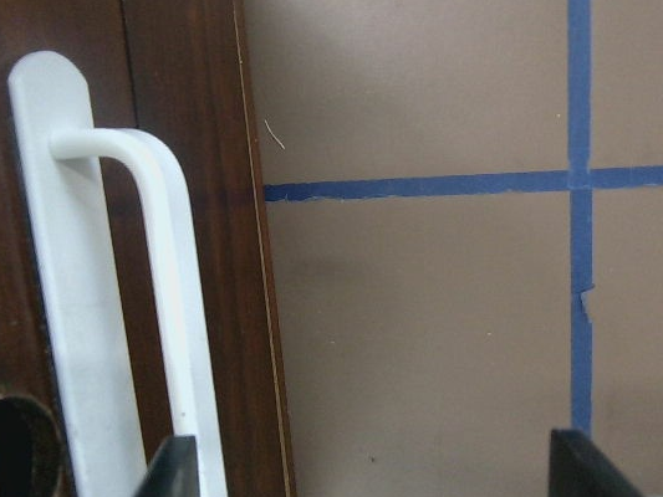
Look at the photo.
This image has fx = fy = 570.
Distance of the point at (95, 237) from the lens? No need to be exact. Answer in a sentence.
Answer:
It's roughly 16 cm from the lens.
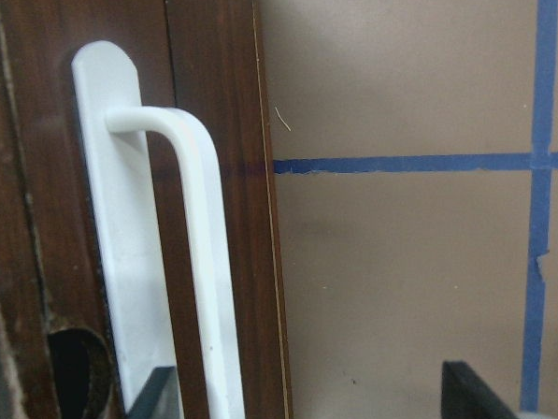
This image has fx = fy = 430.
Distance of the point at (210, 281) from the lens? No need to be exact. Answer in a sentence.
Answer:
It's roughly 14 cm from the lens.
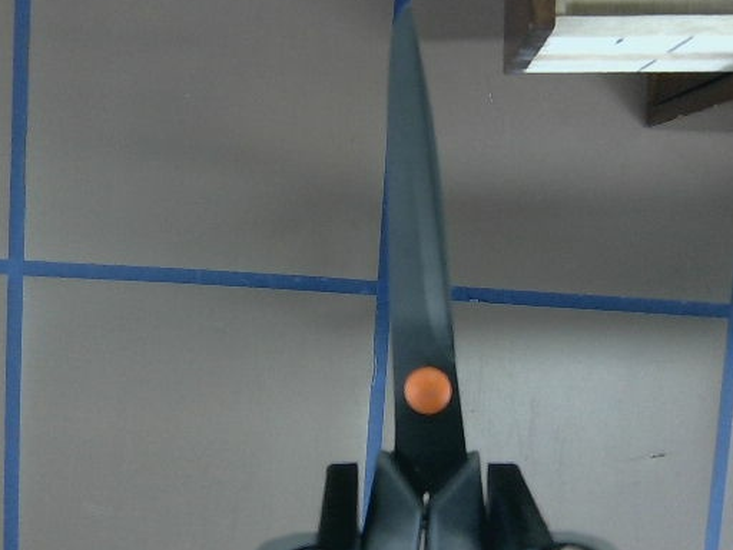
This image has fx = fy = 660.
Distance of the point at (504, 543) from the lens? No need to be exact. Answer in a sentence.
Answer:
It's roughly 14 cm from the lens.
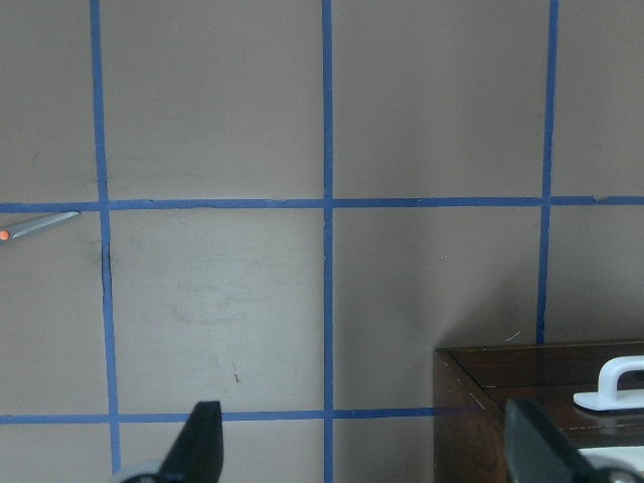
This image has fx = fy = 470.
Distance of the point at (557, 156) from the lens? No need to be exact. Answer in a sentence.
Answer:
It's roughly 51 cm from the lens.
